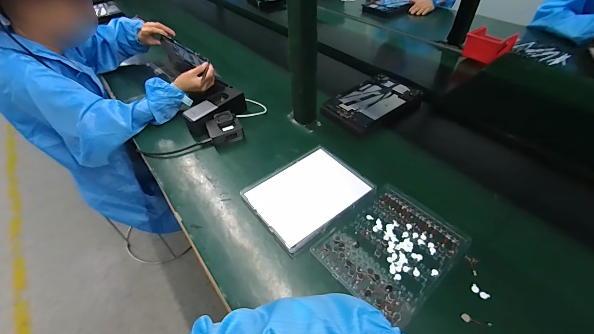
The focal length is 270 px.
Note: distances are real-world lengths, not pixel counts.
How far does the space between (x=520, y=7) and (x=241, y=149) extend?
4.211 feet

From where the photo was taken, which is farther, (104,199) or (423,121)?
(423,121)

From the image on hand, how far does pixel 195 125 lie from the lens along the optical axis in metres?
0.67

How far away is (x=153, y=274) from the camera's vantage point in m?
1.22

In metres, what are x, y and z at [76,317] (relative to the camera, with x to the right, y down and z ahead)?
(-0.877, 0.597, 1.090)

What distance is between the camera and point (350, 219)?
1.621ft

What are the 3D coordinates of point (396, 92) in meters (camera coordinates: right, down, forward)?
(0.275, -0.204, 0.757)

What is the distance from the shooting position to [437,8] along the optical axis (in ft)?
4.27

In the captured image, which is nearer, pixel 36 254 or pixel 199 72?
pixel 199 72

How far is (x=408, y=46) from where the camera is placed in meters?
1.46

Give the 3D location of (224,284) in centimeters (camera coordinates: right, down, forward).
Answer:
(-11.3, 18.3, 42.9)

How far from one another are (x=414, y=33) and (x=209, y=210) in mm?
1410

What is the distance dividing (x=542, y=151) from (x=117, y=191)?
1.45 m

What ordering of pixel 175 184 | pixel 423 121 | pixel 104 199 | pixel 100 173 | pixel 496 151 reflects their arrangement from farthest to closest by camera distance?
pixel 423 121 > pixel 496 151 > pixel 104 199 > pixel 100 173 > pixel 175 184

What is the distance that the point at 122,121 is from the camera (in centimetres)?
66.2

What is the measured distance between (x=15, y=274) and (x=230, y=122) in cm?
138.9

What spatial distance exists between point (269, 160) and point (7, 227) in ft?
5.29

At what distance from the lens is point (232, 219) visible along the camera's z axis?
51.8 cm

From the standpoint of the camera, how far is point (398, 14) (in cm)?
130.2

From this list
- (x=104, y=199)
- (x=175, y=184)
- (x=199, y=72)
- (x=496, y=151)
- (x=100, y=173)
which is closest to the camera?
(x=175, y=184)

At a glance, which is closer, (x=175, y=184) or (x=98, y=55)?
(x=175, y=184)

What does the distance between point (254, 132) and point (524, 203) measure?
0.88 m

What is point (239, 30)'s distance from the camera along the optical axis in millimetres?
2415
